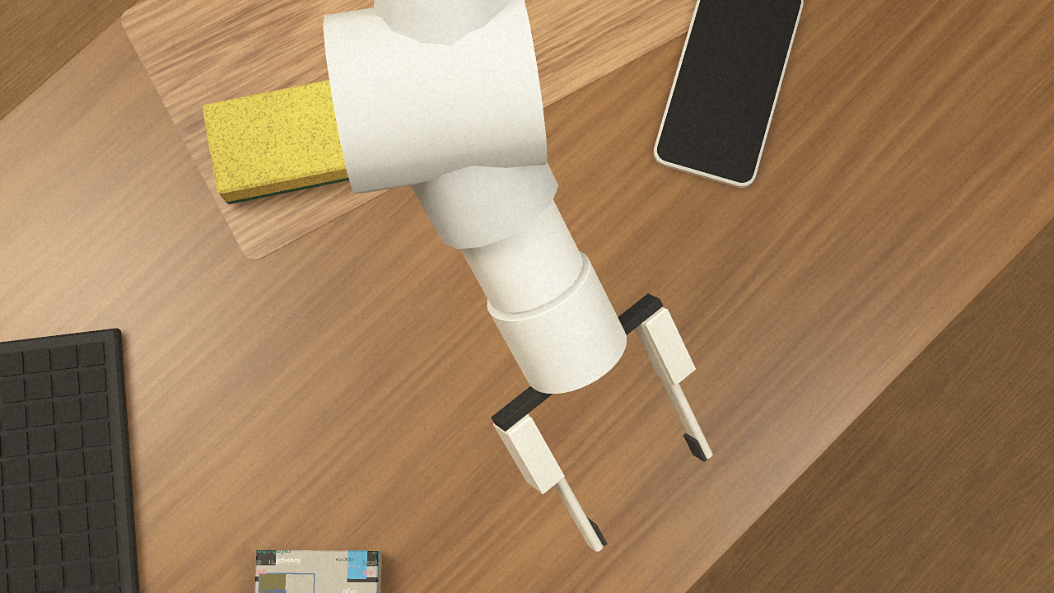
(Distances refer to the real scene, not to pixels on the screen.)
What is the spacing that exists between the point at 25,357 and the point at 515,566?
0.376 meters

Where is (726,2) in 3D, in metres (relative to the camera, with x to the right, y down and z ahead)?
(0.150, -0.221, 1.045)

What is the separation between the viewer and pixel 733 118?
102.8 cm

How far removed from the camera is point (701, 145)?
102.4cm

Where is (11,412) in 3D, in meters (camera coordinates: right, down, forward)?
(-0.361, 0.081, 0.976)

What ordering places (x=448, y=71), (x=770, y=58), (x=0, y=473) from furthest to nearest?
(x=770, y=58) > (x=0, y=473) > (x=448, y=71)

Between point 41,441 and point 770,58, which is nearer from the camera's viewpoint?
point 41,441

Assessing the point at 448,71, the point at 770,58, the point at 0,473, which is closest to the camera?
the point at 448,71

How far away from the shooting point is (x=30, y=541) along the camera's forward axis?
37.74 inches

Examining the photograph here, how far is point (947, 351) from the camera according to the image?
1.668 meters

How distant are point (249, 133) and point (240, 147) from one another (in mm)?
12

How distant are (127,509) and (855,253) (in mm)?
550

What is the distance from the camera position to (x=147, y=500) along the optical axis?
981mm

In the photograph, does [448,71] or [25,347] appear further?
[25,347]

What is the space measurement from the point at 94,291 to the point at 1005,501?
1102 millimetres

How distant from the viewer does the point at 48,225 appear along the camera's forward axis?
3.343 feet

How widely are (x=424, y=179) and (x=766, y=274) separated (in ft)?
1.397

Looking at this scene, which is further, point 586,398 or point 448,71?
point 586,398

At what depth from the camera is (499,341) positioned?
1.005m

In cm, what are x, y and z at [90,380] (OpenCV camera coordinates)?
(-30.7, 5.9, 98.0)

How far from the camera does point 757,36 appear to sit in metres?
1.040

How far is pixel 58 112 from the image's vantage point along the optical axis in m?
1.035

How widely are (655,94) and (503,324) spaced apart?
38.3cm
